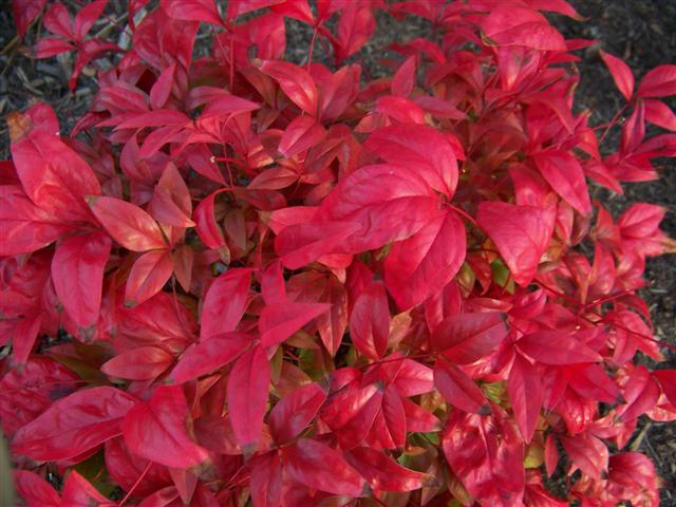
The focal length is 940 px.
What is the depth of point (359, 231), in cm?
40.6
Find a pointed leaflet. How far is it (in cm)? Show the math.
Pixel: (74, 425)
Edges: (14, 451), (133, 397)
Apparent size = sqrt((133 - 14)^2 + (451 - 397)^2) = 131 px
Real size: about 6.0 cm
Distance = focal length * real size / apparent size = 940 * 6.0 / 131 = 43.1 cm
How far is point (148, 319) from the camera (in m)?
0.47
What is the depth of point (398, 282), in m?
0.42
